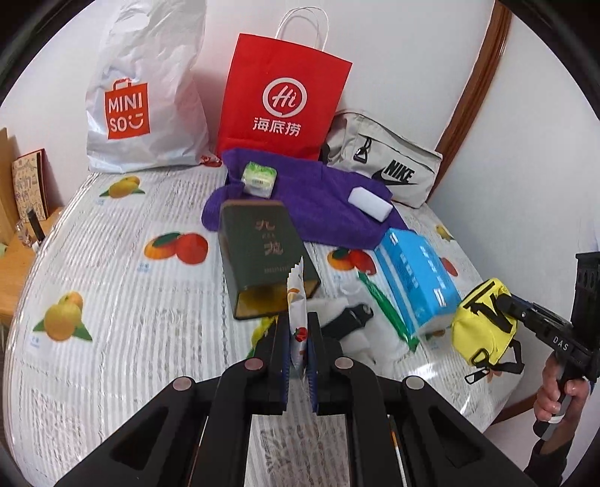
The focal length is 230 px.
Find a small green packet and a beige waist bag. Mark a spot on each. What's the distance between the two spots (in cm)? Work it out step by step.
Small green packet: at (259, 178), depth ≈ 35.9 cm
Beige waist bag: at (383, 157), depth ≈ 47.2 cm
Gap across the image ≈ 28.2 cm
Depth gap = 47.2 - 35.9 = 11.3 cm
Total distance = sqrt(gap across the image^2 + depth gap^2) = sqrt(28.2^2 + 11.3^2) = 30.4 cm
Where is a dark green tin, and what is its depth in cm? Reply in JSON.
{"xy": [263, 255], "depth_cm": 20.8}
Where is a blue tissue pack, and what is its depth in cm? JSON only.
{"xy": [416, 277], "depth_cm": 27.3}
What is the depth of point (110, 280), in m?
0.198
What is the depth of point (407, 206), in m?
0.567
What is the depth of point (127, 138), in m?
0.259
